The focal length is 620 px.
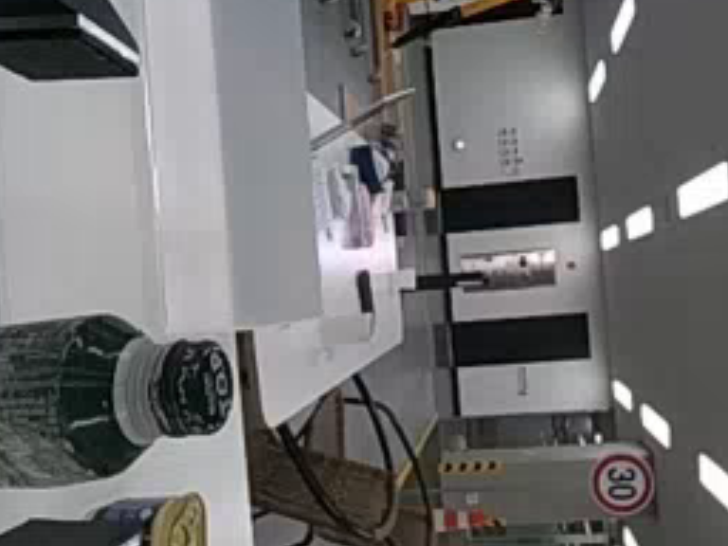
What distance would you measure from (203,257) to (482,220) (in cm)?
893.2

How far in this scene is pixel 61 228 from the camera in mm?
323

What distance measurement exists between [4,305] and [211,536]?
280 mm

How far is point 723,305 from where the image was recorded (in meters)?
4.453

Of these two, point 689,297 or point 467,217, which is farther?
point 467,217

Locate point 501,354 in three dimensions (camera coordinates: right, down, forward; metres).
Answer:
(2.118, 1.241, 9.250)

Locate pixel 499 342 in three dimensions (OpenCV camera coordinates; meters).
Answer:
(2.072, 1.066, 9.250)

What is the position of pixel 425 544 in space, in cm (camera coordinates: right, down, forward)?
(21.4, 94.7, 210.2)

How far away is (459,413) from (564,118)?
187.07 inches

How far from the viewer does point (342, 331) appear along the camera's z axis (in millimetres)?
1186

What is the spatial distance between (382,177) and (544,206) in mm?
7875

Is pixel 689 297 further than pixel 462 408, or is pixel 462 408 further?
pixel 462 408

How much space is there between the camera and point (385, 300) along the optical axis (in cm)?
179.3

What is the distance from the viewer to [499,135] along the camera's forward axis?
30.004 ft

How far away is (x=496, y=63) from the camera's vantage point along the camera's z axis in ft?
29.937

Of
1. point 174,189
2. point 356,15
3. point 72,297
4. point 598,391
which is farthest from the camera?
point 598,391

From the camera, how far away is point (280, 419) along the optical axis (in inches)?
38.10

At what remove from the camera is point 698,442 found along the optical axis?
5.298 m

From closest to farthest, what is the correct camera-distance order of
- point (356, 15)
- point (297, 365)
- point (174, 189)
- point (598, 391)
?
1. point (174, 189)
2. point (297, 365)
3. point (356, 15)
4. point (598, 391)

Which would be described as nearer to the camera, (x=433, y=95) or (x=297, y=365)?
(x=297, y=365)

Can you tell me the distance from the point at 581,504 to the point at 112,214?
8.115 metres

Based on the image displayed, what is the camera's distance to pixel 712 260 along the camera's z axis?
4658 mm
